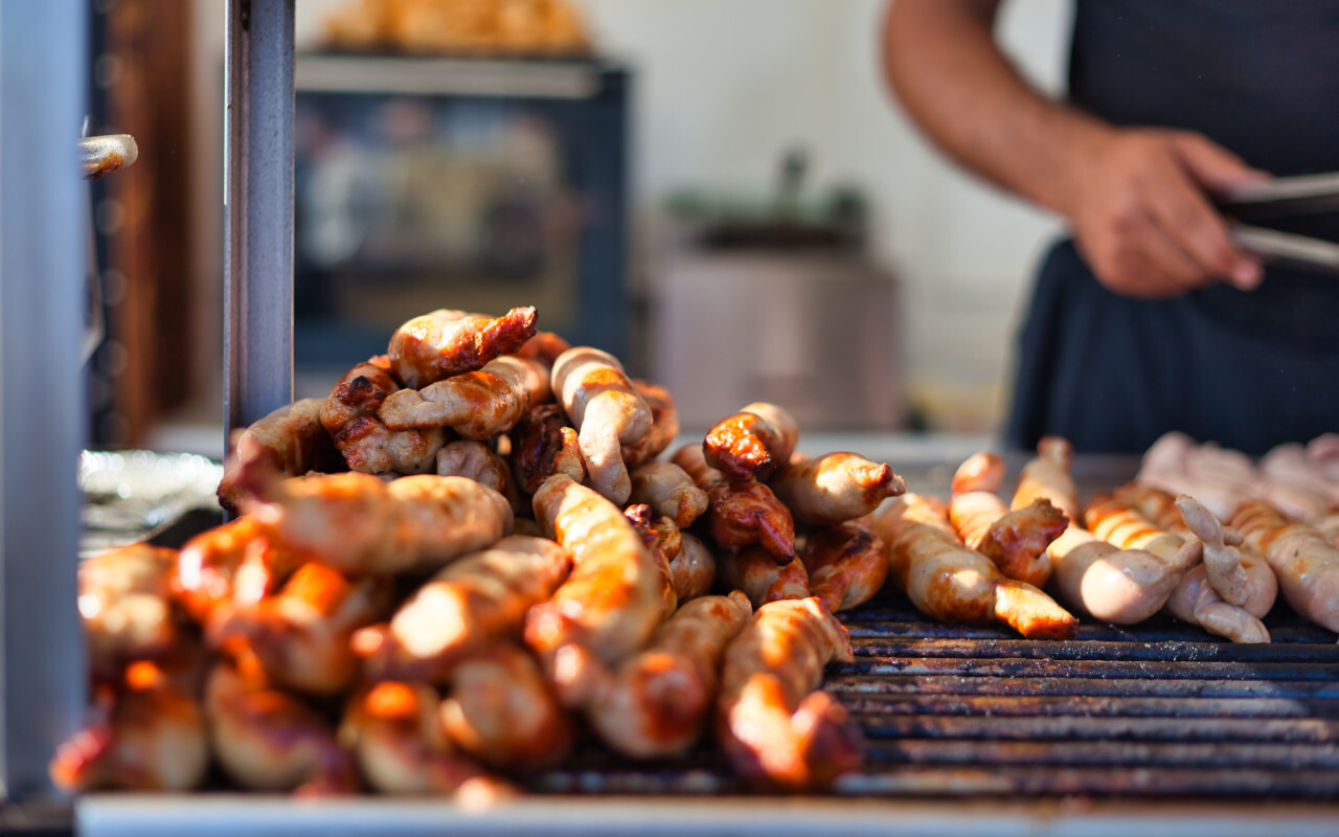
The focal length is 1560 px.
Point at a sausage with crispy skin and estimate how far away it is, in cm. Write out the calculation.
Position in the image: (385, 521)
Endpoints: (248, 511), (511, 521)
Size in the image = √((511 - 248)² + (521 - 511)²) = 263 px
True size ≈ 12.2 cm
Depth = focal length · true size / size in the image = 1560 · 12.2 / 263 = 72.4 cm
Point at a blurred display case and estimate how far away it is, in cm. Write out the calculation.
Position in the image: (454, 200)
Endpoints: (296, 232), (626, 165)
Size in the image = √((626 - 296)² + (232 - 165)²) = 337 px
True size ≈ 47.0 cm
Depth = focal length · true size / size in the image = 1560 · 47.0 / 337 = 217.6 cm
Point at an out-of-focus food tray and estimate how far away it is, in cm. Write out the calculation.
Position in the image: (142, 496)
Endpoints: (82, 511), (221, 477)
Size in the image = √((221 - 82)² + (511 - 477)²) = 143 px
True size ≈ 9.8 cm
Depth = focal length · true size / size in the image = 1560 · 9.8 / 143 = 106.9 cm
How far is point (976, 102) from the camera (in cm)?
156.6
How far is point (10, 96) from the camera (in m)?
0.692
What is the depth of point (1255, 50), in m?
1.373
